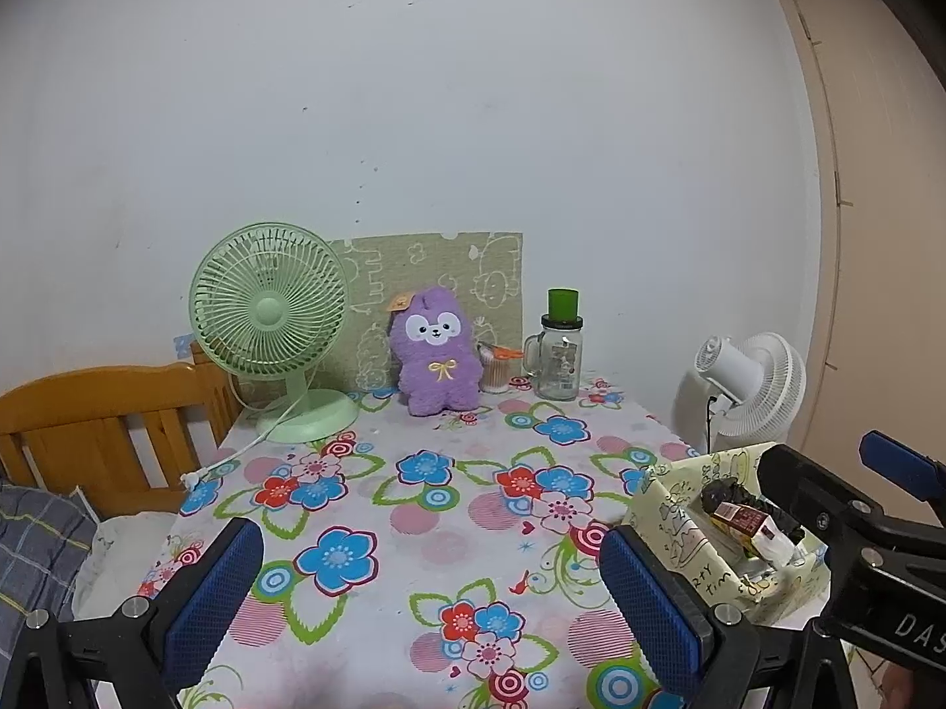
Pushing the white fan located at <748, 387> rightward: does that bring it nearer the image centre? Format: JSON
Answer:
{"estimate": "no"}
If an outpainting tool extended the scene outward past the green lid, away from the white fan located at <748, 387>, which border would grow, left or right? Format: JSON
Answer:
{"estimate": "left"}
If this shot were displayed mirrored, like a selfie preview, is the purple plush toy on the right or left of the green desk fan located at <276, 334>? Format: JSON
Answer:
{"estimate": "left"}
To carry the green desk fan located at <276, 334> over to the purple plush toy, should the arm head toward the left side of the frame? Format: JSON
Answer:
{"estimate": "no"}
